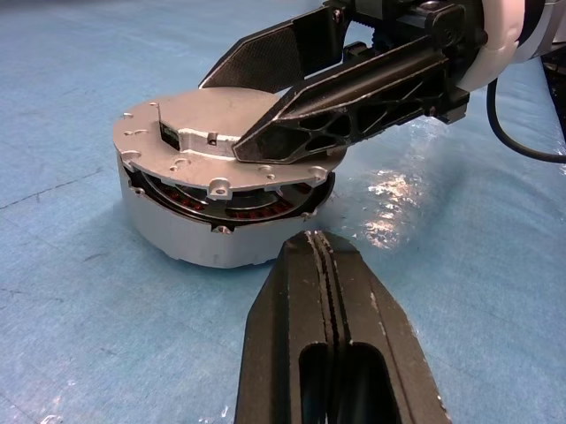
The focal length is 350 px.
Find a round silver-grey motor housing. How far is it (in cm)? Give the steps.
Location: (217, 211)
Endpoints: (122, 192), (340, 160)
Apparent size = √((340 - 122)² + (192 - 160)²) = 220 px
Physical size ≈ 7.9 cm
Distance from the camera = focal length × physical size / apparent size = 350 × 7.9 / 220 = 12.6 cm
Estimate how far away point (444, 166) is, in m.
0.232
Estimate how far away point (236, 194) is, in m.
0.122
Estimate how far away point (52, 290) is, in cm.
12.8
